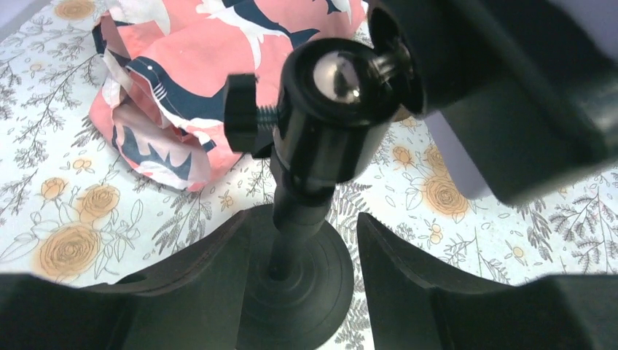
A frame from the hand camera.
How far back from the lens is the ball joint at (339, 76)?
7.6 centimetres
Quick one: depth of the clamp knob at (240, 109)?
8.6 centimetres
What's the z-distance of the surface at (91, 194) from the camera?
24.9 centimetres
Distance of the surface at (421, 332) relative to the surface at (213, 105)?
24.7 centimetres
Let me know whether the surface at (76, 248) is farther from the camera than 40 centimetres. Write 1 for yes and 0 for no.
0
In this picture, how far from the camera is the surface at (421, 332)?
6.7 centimetres
